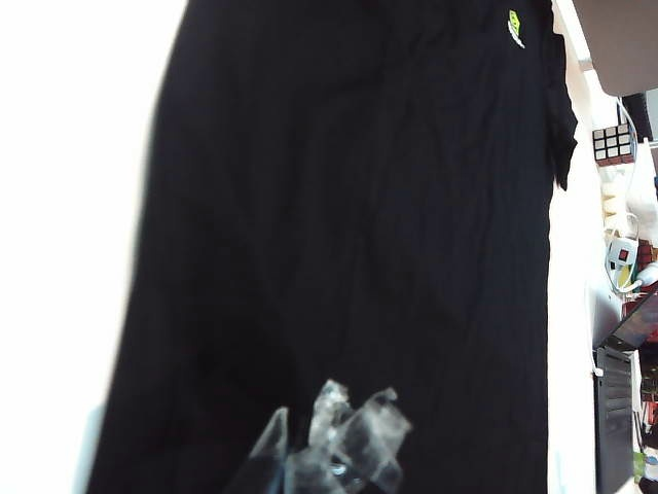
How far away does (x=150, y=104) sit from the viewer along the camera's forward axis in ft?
0.528

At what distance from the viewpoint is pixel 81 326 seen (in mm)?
139

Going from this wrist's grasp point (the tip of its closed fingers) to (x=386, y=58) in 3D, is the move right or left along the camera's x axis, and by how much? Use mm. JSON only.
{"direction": "right", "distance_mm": 38}

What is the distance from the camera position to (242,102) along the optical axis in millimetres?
190

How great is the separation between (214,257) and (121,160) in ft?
0.149

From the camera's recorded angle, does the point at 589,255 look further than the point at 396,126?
Yes

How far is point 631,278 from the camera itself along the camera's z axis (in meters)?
0.915

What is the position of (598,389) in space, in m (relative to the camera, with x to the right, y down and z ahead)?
(0.388, 0.210, 0.697)

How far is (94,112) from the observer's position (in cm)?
14.6

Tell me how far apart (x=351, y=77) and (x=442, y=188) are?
4.53 inches

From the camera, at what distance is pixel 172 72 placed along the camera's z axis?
168mm

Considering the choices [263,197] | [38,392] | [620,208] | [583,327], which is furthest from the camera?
[620,208]

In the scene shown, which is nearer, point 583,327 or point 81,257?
point 81,257

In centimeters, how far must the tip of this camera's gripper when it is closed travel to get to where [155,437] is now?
8.0

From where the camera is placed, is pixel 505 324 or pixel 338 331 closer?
pixel 338 331

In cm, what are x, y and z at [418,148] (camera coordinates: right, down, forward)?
(5.3, -6.5, 30.4)

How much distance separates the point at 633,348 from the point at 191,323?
914 mm

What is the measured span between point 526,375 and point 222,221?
38.1 centimetres

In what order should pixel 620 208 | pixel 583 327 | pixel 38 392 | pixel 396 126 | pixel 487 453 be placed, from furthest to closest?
pixel 620 208 → pixel 583 327 → pixel 487 453 → pixel 396 126 → pixel 38 392

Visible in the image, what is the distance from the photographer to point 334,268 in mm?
226

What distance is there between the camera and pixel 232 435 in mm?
177

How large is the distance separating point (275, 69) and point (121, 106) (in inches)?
2.95

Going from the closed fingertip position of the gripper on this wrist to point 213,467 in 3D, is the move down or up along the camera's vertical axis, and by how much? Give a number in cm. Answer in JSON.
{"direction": "down", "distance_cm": 4.1}

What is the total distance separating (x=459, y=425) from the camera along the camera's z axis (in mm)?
333

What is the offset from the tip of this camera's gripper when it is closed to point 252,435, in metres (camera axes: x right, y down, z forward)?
(-0.024, 0.036, 0.089)

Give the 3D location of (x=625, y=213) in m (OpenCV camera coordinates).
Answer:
(0.552, -0.067, 0.900)

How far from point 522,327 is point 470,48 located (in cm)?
25.9
